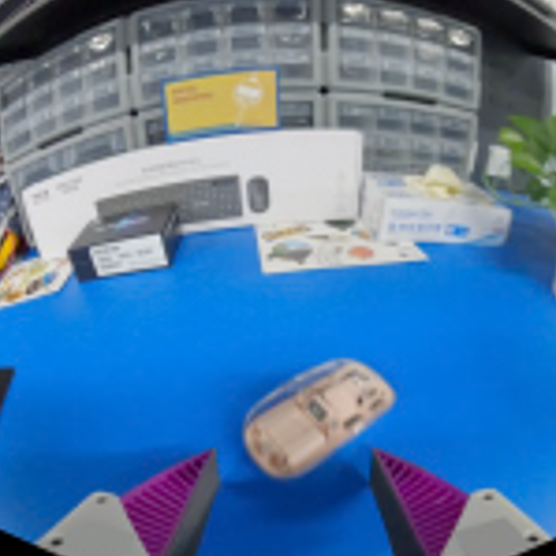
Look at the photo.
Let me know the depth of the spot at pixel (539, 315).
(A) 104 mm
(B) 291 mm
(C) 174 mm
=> B
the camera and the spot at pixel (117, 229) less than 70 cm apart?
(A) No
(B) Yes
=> B
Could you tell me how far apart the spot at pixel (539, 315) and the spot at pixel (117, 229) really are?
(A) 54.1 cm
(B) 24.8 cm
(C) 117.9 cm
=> A
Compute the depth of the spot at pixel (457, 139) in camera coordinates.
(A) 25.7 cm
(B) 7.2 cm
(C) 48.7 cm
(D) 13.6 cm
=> C
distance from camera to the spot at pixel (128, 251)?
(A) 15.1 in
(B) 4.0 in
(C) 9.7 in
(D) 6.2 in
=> A
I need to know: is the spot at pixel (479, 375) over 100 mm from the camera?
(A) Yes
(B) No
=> A
